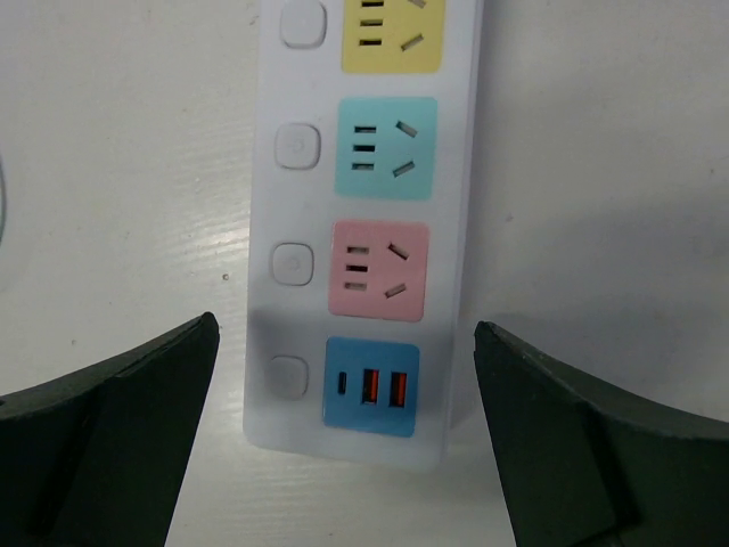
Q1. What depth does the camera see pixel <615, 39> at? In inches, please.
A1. approx. 6.4 inches

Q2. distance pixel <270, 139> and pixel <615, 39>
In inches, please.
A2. approx. 5.2 inches

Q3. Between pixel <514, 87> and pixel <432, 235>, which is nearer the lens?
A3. pixel <432, 235>

